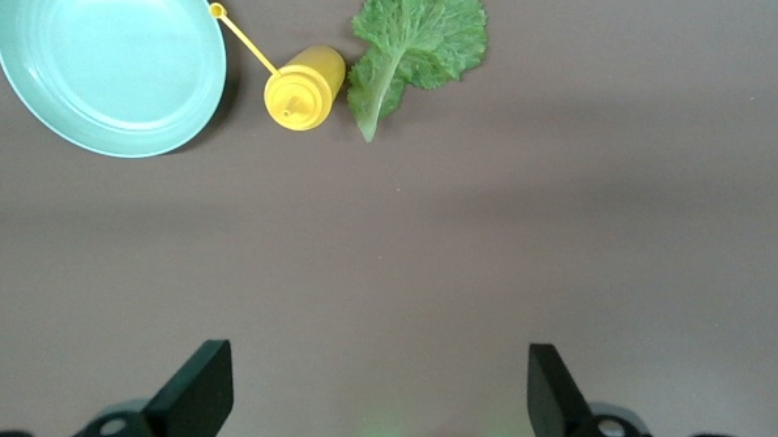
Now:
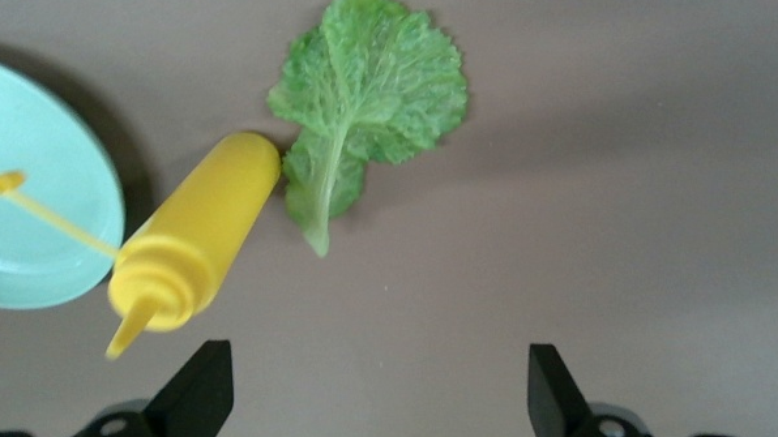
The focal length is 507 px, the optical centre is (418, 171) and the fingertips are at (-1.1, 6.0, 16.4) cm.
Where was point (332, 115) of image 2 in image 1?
[394, 40]
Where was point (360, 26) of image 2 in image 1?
out of view
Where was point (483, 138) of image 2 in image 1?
[490, 82]
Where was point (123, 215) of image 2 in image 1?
[218, 95]
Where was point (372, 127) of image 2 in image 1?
[418, 56]
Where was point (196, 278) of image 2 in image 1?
[324, 95]
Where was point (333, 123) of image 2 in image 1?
[394, 46]
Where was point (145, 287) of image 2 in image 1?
[295, 90]
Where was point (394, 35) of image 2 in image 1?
out of view
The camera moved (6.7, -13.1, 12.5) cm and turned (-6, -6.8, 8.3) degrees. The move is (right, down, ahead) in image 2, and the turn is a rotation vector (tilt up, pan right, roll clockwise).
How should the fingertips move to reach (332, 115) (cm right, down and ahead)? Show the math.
In image 1: (394, 40)
Lens distortion: small
Without the rotation = (394, 40) rotated by (6, 6.8, -8.3) degrees = (431, -18)
Shift in y = -18 − 115 = -133 px
Pixels from centre = -18 − 171 = -189 px
Depth = (focal length × move down − pixels from centre × move ahead) / shift = (507 × (-13.1) − (-189) × 12.5) / (-133) = (-6641.7 − (-2362.5)) / (-133) = -4279.2 / (-133) = 32.2 cm
Right of the camera = (x − centre x) × depth / focal length = (332 − 418) × 32.2 / 507 = -5.5 cm
Down from the camera = (y − centre y) × depth / focal length = (115 − 171) × 32.2 / 507 = -3.6 cm
Offset = (right, down, depth) − fingertips = (-5.5, -3.6, 32.2) − (-1.1, 6.0, 16.4) = (-4.4, -9.6, 15.8) cm
Is that point where the fingertips would close? no
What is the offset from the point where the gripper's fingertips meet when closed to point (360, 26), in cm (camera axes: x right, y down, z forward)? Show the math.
In image 1: out of view, so can't triangulate
Depth by eye ≈ 30.1 cm
Right of the camera = (x − centre x) × depth / focal length = (360 − 418) × 30.1 / 507 = -3.4 cm
Down from the camera = (y − centre y) × depth / focal length = (26 − 171) × 30.1 / 507 = -8.6 cm
Offset = (right, down, depth) − fingertips = (-3.4, -8.6, 30.1) − (-1.1, 6.0, 16.4) = (-2.3, -14.6, 13.7) cm
Is that point where the fingertips would close? no
